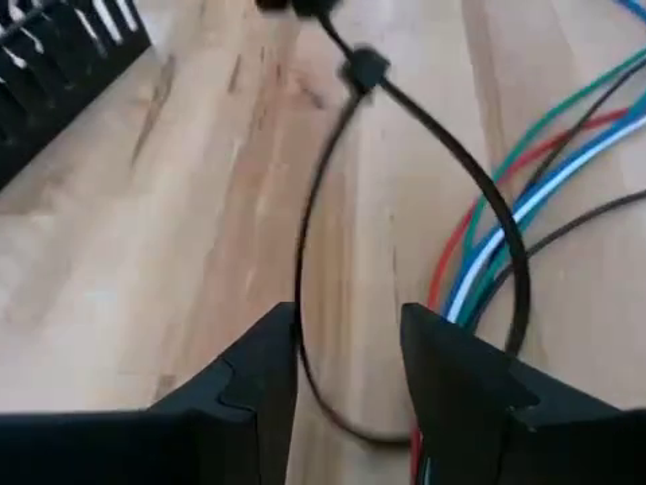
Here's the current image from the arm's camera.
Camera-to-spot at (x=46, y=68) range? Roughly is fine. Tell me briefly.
The spot at (x=46, y=68) sits about 21 cm away.
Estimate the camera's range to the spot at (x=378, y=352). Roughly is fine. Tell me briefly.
About 13 cm from the camera.
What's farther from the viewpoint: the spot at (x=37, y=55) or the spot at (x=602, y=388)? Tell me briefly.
The spot at (x=37, y=55) is the farther one.
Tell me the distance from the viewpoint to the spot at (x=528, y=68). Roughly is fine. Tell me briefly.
I'd estimate 20 cm.
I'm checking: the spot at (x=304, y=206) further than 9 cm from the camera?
yes
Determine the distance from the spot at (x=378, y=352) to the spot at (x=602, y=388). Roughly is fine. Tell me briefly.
Estimated: 6 cm.
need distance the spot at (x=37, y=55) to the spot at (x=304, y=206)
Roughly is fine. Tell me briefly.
Best guess: 15 cm.
